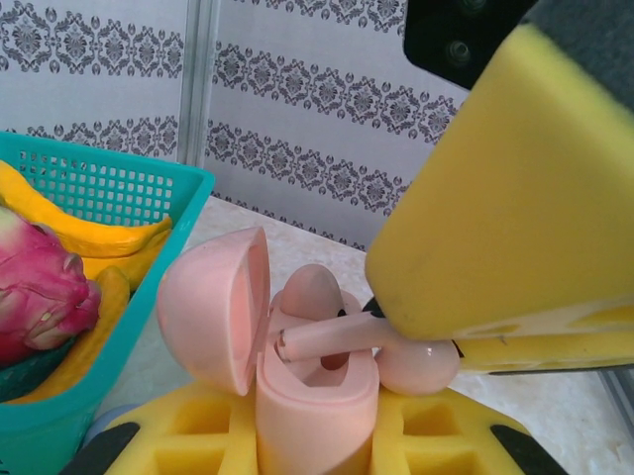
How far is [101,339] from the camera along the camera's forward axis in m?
0.28

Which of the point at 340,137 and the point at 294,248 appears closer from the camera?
the point at 294,248

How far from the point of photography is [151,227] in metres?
0.40

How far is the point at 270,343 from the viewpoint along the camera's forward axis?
2.99 inches

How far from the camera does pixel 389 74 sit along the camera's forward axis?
578 millimetres

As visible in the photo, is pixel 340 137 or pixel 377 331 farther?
pixel 340 137

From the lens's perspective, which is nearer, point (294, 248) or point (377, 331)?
point (377, 331)

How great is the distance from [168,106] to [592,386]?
71.8 cm

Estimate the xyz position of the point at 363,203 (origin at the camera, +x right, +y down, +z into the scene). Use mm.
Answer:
(89, -63, 660)

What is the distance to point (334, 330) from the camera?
7.3 centimetres

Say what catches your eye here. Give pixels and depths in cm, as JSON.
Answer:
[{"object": "pale pink stemmed earbud", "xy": [332, 339], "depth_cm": 7.3}, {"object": "teal plastic basket", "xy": [109, 193], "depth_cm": 44.4}]

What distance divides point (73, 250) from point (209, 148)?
0.42 metres

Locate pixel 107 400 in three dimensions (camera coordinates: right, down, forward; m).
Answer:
(-0.148, 0.116, 0.281)

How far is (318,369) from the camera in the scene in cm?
7.6

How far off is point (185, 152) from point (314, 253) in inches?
13.72

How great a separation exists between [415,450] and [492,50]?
113 mm

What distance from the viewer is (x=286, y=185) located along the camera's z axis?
0.70 meters

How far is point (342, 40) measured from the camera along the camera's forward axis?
0.58 meters
